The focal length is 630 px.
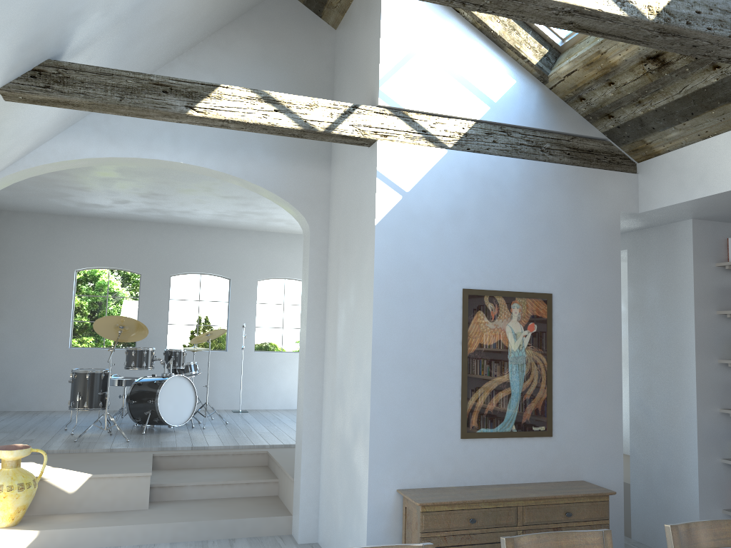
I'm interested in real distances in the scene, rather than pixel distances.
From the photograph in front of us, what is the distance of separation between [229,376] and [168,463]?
12.2 ft

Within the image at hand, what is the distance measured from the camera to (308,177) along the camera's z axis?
18.2 ft

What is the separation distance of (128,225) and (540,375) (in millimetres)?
7446

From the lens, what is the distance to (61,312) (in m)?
9.54

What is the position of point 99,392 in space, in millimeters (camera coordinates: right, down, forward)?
(-3149, 1399, 7496)

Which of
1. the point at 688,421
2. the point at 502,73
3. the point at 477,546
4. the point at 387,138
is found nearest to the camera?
the point at 477,546

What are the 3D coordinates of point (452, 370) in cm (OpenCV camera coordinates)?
(61, 68, 443)

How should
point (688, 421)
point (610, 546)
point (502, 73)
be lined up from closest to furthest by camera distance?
point (610, 546), point (502, 73), point (688, 421)

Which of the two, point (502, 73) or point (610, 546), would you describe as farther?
point (502, 73)

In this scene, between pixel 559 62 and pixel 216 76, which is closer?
pixel 559 62

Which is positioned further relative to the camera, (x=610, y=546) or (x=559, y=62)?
(x=559, y=62)

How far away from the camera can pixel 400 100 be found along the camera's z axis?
4488mm

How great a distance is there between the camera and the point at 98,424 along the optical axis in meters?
8.11

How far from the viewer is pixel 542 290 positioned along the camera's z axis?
4.71m

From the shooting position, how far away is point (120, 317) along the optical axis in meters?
7.26

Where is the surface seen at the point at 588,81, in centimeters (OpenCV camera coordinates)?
(162, -139, 459)

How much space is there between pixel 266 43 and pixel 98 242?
5563mm

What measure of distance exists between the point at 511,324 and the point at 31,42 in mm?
3521

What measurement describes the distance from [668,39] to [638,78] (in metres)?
1.55

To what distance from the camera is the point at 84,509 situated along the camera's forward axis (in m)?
5.42

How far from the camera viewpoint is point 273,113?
420 cm

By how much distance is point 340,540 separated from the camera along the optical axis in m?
4.68

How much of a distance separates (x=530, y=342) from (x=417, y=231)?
3.87ft
